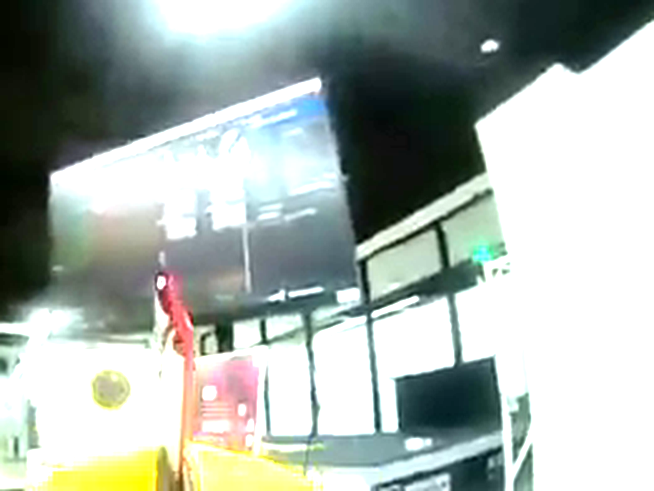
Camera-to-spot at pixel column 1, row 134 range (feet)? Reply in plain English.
About 8.6 feet.
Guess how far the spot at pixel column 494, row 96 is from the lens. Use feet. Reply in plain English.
Its depth is about 10.1 feet.
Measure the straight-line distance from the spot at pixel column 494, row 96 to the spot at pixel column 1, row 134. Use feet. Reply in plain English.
They're about 9.9 feet apart.
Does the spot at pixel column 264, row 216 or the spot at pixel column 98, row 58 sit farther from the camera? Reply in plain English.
The spot at pixel column 98, row 58 is more distant.
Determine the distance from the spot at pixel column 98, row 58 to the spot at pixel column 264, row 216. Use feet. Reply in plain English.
Looks like 6.5 feet.
